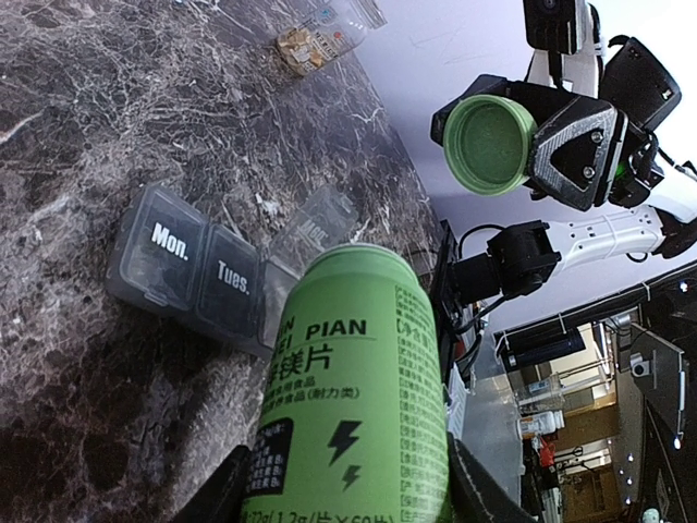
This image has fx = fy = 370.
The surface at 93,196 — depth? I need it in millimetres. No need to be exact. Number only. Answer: 113
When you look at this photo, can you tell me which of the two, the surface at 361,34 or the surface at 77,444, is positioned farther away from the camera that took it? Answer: surface at 361,34
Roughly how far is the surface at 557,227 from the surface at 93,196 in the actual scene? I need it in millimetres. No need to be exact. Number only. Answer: 498
